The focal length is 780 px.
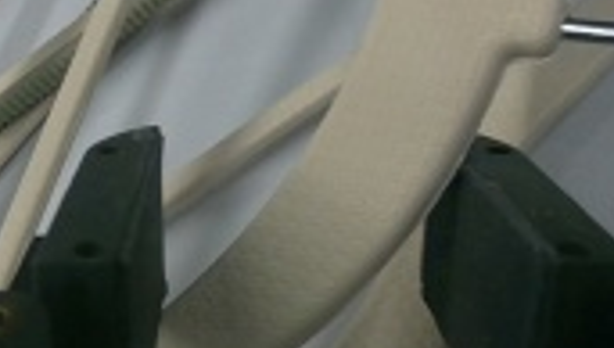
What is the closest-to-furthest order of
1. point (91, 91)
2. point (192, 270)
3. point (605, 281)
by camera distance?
point (605, 281)
point (192, 270)
point (91, 91)

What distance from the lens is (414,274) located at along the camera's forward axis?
0.129m

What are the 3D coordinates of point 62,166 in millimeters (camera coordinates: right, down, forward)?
(-57, -2, 177)

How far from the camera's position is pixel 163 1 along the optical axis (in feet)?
0.599

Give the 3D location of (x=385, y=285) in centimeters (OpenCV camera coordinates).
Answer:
(1.3, 1.8, 13.1)

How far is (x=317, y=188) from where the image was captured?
9.1 centimetres

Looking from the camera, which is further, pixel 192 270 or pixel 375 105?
pixel 192 270

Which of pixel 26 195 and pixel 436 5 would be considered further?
pixel 26 195

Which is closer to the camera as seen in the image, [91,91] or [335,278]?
[335,278]

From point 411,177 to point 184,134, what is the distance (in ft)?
0.293

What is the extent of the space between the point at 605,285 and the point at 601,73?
0.237 ft

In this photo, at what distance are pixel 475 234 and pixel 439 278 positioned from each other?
12 millimetres

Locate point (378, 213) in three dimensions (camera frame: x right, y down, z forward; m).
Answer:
(0.008, 0.004, 0.088)

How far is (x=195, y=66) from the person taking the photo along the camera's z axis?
0.175 m

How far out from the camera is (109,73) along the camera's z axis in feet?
0.612

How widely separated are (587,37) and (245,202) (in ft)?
0.223

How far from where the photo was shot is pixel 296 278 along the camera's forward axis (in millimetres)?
90

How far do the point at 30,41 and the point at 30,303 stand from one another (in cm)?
15.2

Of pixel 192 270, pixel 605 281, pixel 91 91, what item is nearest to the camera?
pixel 605 281

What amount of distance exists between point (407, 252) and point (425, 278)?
0.074ft

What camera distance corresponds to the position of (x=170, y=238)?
6.14 inches

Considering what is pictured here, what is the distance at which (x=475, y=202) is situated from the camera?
87 millimetres

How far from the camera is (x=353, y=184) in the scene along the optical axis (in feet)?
0.293
